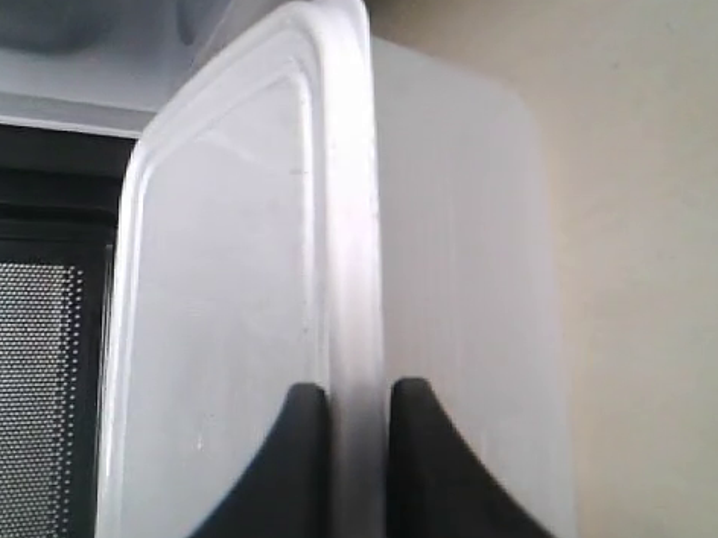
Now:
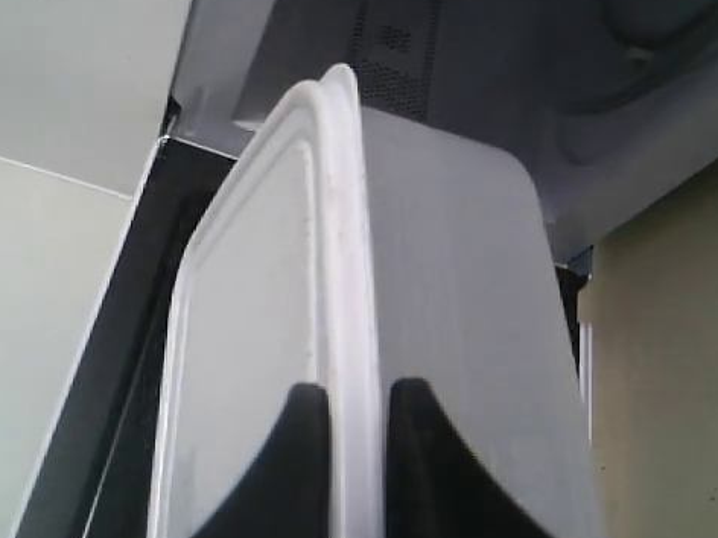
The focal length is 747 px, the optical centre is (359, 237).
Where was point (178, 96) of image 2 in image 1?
out of view
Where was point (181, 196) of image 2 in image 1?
out of view
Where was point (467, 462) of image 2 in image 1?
on the gripper
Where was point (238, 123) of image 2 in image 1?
out of view
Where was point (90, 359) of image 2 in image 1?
out of view
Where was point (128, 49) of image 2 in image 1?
out of view
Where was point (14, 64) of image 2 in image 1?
out of view
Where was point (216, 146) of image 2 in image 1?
out of view
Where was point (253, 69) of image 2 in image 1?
out of view
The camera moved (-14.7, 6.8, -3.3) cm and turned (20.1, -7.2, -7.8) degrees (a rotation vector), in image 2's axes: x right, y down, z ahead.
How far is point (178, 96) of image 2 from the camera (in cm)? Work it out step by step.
Same point in image 1: out of view, so can't triangulate
Depth ≈ 35.3 cm
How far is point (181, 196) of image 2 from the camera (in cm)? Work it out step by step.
Same point in image 1: out of view, so can't triangulate
Depth ≈ 35.4 cm
